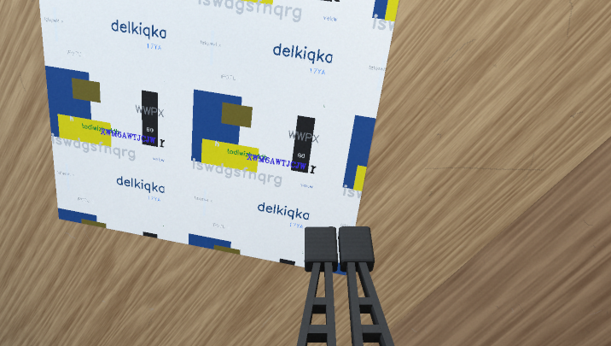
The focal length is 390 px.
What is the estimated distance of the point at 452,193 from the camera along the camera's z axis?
234mm

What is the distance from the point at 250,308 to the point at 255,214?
76 millimetres

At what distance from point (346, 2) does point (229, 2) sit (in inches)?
2.56

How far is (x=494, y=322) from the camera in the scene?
10.10 inches

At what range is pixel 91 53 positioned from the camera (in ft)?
0.789

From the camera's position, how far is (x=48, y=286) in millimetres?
305

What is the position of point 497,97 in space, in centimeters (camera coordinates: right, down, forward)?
(10.6, -4.1, 21.3)

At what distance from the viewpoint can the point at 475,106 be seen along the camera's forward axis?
21.6 cm

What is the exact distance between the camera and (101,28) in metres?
0.235

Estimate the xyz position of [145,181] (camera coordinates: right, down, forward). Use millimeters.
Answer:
(-108, 6, 263)

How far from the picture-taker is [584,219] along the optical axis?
227 millimetres

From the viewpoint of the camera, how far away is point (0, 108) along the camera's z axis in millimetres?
262

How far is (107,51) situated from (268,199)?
134 millimetres

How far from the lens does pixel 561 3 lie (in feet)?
0.640

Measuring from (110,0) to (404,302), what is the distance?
264 millimetres

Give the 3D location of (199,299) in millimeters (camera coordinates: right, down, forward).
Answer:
(-78, 93, 287)
